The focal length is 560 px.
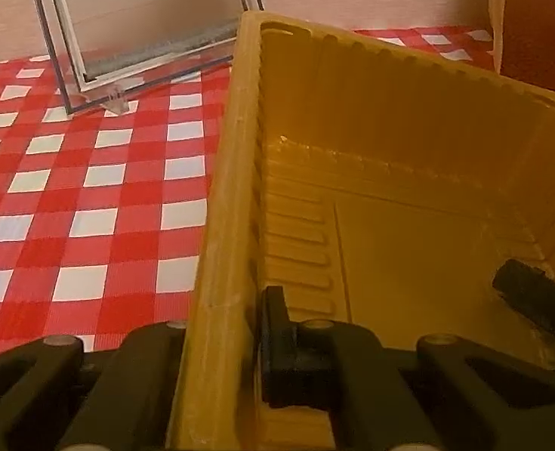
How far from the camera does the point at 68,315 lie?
270 millimetres

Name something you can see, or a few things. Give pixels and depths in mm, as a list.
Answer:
- yellow plastic tray (229, 165): 152 mm

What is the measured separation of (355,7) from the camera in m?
0.602

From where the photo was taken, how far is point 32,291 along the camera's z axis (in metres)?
0.283

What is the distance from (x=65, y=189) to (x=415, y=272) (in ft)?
0.786

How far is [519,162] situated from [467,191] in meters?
0.038

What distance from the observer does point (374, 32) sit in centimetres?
60.7

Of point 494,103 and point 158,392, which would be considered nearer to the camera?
point 158,392

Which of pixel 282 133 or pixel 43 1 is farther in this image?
pixel 43 1

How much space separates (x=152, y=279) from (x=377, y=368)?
0.221 m

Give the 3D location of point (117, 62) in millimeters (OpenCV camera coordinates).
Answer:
(-138, -139, 457)

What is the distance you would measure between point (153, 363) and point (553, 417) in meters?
0.060

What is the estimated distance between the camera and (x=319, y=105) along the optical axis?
297 mm

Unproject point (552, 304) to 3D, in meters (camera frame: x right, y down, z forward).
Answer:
(0.112, 0.035, 0.210)

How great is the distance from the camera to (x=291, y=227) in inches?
9.86

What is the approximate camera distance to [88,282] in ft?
0.952

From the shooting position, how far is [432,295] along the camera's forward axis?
23.7 centimetres
